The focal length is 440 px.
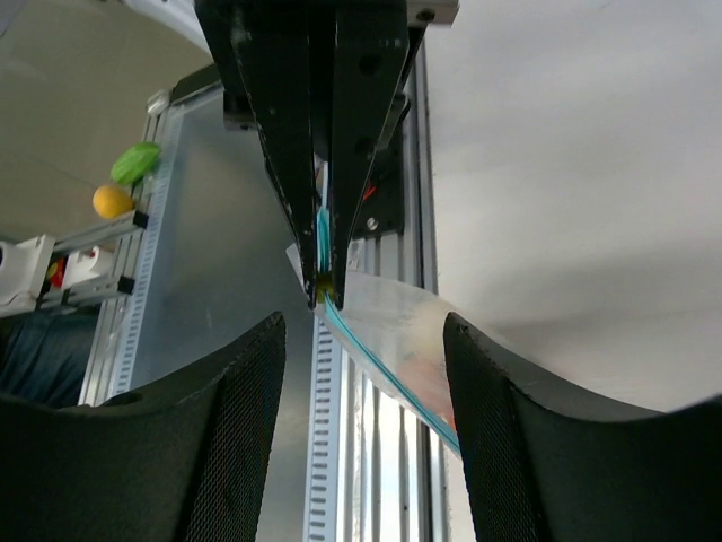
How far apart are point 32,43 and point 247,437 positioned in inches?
60.24

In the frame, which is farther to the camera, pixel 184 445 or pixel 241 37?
pixel 241 37

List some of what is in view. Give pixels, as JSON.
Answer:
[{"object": "zipper", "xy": [384, 361]}]

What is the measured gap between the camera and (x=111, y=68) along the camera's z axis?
1366mm

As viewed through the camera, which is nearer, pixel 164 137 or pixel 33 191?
pixel 164 137

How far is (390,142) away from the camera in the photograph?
535 millimetres

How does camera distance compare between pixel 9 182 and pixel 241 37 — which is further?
pixel 9 182

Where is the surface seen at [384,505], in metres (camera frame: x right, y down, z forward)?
(0.017, 0.218, 0.414)

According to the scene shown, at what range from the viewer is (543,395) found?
7.7 centimetres

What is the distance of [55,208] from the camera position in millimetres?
1321

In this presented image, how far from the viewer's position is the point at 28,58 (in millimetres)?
1186

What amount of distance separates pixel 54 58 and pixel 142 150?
2.603 feet

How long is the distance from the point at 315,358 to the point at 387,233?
164 millimetres

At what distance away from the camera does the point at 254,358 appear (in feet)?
0.354

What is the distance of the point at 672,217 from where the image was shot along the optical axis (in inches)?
14.69

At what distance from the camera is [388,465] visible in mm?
424

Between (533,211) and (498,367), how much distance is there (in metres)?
0.373

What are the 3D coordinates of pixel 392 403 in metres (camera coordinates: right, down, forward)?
(0.026, 0.130, 0.441)
